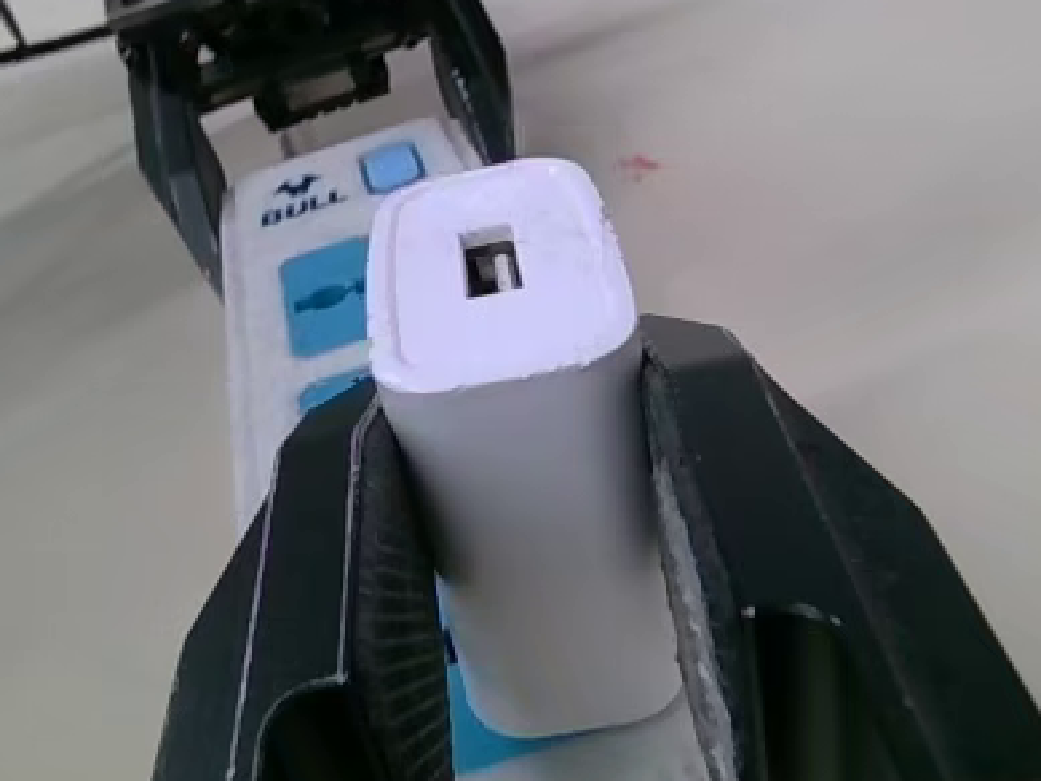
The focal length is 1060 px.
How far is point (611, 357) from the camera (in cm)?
8.2
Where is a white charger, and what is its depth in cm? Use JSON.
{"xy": [501, 300], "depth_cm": 9.0}
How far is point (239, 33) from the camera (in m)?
0.258
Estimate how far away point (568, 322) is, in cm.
8.6
